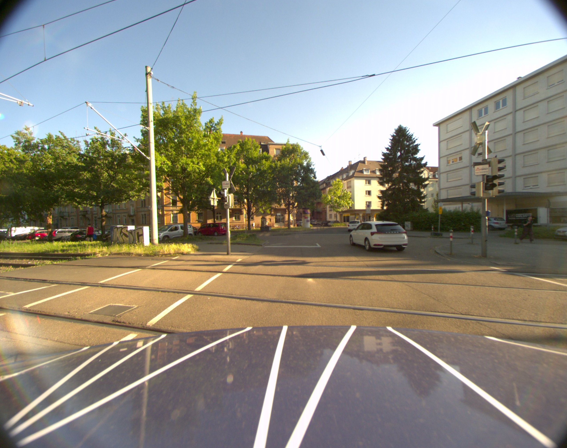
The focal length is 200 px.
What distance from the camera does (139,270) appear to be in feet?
24.4

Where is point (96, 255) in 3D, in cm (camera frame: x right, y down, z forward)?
(-994, 166, 1085)

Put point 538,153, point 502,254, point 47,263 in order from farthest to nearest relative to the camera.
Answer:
point 538,153, point 47,263, point 502,254

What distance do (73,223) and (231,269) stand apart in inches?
2905

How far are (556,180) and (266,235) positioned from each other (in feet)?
115

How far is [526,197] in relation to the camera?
24339 mm

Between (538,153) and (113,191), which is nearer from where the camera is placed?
(113,191)

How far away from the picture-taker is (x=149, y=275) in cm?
672

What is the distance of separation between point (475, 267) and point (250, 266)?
7.80 metres

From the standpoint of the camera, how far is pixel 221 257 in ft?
31.2

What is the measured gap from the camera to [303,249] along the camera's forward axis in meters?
11.9

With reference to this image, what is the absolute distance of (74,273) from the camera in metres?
7.22

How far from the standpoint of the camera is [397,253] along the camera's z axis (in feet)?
32.4

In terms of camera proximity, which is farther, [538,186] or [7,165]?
[538,186]

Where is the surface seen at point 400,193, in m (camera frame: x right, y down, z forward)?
(15.42, -4.05, 26.52)

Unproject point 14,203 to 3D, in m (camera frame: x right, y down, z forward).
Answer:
(-24.20, -1.83, 18.48)

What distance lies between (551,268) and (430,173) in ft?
198

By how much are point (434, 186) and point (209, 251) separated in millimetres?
63882

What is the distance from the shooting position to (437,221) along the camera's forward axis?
22355mm

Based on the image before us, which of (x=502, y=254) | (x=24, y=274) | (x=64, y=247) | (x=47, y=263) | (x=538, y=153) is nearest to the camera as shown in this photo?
(x=24, y=274)

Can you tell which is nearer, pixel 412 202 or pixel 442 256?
pixel 442 256

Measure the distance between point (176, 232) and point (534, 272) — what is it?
74.2 ft

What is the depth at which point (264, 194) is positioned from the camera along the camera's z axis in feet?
107
